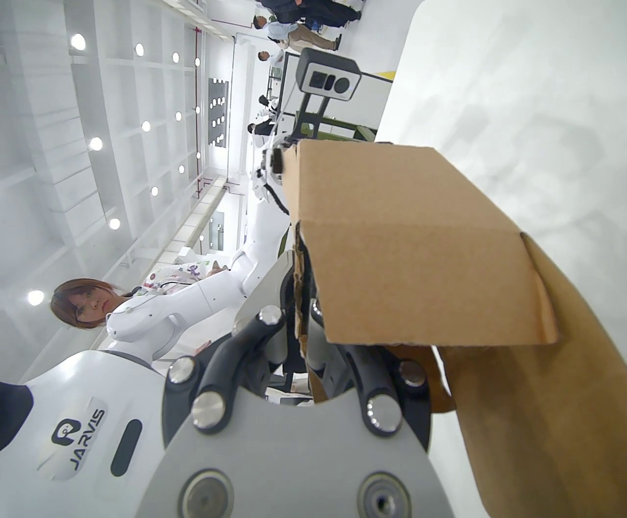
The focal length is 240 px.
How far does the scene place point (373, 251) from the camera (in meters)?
0.07

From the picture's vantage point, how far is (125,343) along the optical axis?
440 millimetres

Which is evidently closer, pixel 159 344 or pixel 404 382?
pixel 404 382

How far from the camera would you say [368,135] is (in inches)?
32.50

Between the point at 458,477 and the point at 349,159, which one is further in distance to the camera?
the point at 458,477

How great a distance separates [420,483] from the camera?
0.04m

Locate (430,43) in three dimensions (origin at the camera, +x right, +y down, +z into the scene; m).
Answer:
(0.207, -0.337, 0.358)

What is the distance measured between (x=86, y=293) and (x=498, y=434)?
1.01 m

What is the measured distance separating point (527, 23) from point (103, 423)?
0.69 m

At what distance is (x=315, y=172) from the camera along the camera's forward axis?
0.11 metres

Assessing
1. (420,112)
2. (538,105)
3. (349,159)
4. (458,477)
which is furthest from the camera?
(420,112)

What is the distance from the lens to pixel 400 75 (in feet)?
1.46

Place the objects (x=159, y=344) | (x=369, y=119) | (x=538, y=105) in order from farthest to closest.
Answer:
(x=369, y=119)
(x=159, y=344)
(x=538, y=105)

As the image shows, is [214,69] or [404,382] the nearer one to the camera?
[404,382]

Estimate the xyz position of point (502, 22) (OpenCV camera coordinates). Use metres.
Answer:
(0.228, -0.259, 0.233)

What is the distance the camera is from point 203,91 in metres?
5.74

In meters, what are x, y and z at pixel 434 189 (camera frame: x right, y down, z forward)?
(0.057, -0.026, 0.102)

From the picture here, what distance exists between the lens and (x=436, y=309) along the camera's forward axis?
0.06m

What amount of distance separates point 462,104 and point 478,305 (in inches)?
13.52

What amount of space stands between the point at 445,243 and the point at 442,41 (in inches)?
17.24

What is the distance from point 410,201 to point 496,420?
8.3 cm

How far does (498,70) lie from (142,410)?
65.5 cm

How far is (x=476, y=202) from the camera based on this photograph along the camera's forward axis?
0.09m
